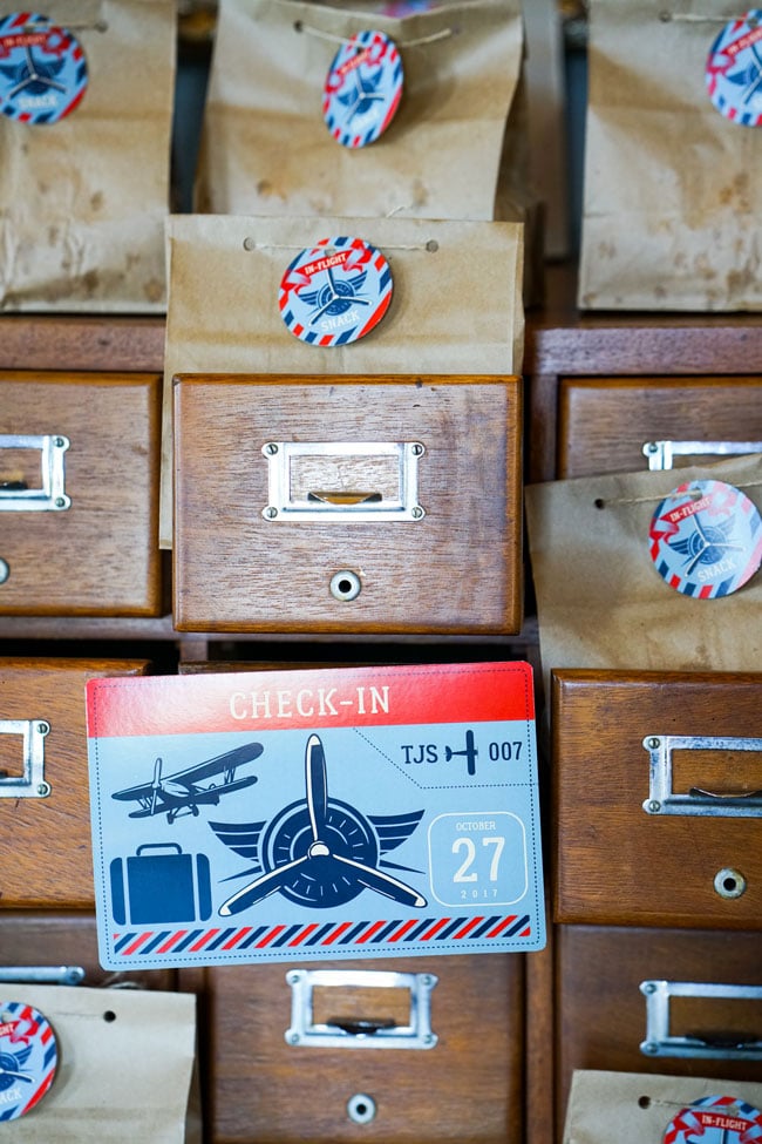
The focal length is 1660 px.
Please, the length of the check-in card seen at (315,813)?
At its longest, the check-in card seen at (315,813) measures roughly 174 mm.
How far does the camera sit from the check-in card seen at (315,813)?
Looking through the camera, the check-in card seen at (315,813) is about 648 mm away.
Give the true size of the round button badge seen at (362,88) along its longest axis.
Measured along its longest side, the round button badge seen at (362,88) is about 53 mm.
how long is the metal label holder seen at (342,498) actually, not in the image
The actual length of the metal label holder seen at (342,498) is close to 57 mm.
